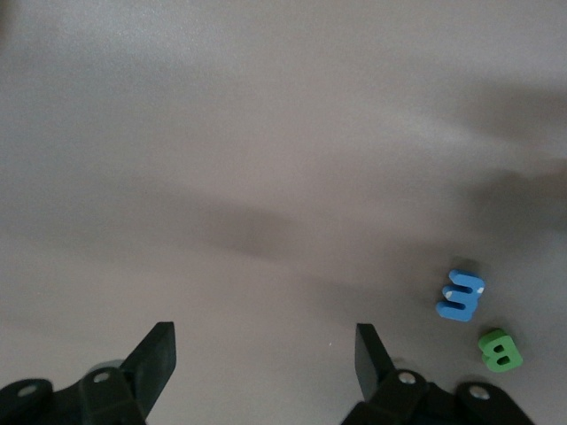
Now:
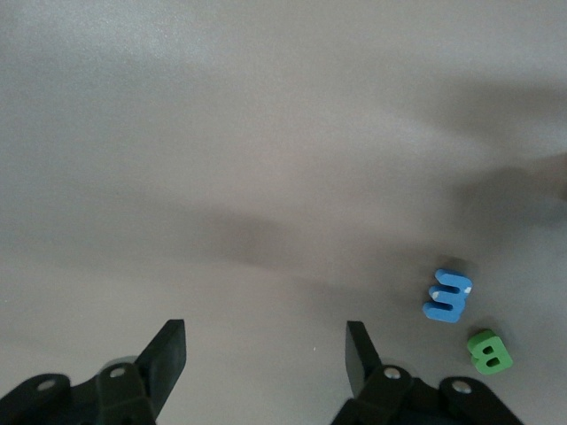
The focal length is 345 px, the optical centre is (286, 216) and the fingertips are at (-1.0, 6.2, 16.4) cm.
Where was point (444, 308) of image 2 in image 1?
[457, 307]
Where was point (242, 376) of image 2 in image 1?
[251, 367]
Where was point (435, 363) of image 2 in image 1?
[447, 361]
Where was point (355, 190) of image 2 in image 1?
[369, 190]
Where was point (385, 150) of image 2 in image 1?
[401, 152]
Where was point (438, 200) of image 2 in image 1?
[453, 203]
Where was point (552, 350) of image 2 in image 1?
[562, 350]
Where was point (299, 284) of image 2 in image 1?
[306, 279]
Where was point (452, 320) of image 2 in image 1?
[464, 319]
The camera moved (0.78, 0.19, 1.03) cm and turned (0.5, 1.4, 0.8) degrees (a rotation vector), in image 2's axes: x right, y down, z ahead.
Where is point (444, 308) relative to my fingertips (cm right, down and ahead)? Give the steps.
Same point in image 1: (457, 307)
Lens distortion: small
Corrected for the turn = (457, 307) rotated by (-0.5, -1.4, -0.8) degrees = (448, 307)
Shift in x = 448 - 444 = 4 px, too small to triangulate
Depth by eye: about 24.2 cm
Right of the camera = (x - centre x) * depth / focal length = (444 - 286) * 24.2 / 345 = 11.1 cm
Down from the camera = (y - centre y) * depth / focal length = (308 - 216) * 24.2 / 345 = 6.5 cm
From the fingertips = (right, down, depth) - fingertips = (11.1, 6.5, 24.2) - (-1.0, 6.2, 16.4) = (12.1, 0.3, 7.8) cm
Between the fingers? no
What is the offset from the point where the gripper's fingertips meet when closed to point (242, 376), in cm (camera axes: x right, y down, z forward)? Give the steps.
Same point in image 1: (251, 367)
Lens distortion: small
Corrected for the turn = (251, 367) rotated by (-0.5, -1.4, -0.8) degrees = (244, 372)
Shift in y = 372 - 376 = -4 px, too small to triangulate
Depth by eye: about 27.1 cm
Right of the camera = (x - centre x) * depth / focal length = (242 - 286) * 27.1 / 345 = -3.5 cm
Down from the camera = (y - centre y) * depth / focal length = (376 - 216) * 27.1 / 345 = 12.6 cm
From the fingertips = (right, down, depth) - fingertips = (-3.5, 12.6, 27.1) - (-1.0, 6.2, 16.4) = (-2.5, 6.4, 10.7) cm
Between the fingers? no
